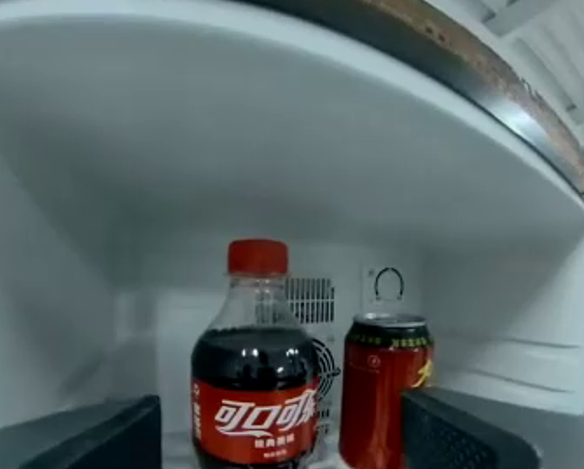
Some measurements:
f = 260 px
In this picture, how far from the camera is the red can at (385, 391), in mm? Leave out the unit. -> 147
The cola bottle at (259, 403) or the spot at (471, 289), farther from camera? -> spot at (471, 289)
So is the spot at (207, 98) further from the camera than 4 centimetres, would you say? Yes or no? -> Yes.
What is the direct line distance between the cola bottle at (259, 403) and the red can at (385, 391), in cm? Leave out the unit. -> 9.9
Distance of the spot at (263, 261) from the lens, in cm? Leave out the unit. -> 11.7
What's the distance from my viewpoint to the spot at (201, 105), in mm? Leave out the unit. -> 71
